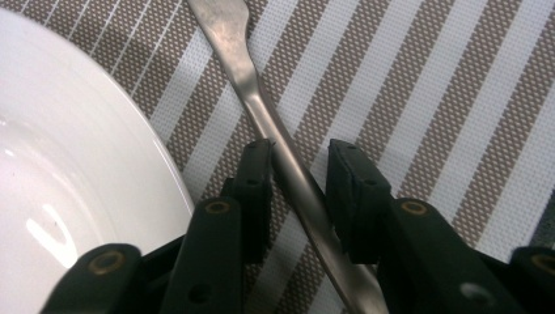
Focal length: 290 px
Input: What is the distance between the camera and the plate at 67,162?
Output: The depth is 0.094 m.
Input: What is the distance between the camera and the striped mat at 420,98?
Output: The depth is 0.108 m.
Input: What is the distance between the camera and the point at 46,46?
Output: The depth is 0.083 m.
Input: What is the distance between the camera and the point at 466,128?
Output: The depth is 0.107 m.
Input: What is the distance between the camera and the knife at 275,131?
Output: The depth is 0.102 m.
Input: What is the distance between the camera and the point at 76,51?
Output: The depth is 0.083 m.
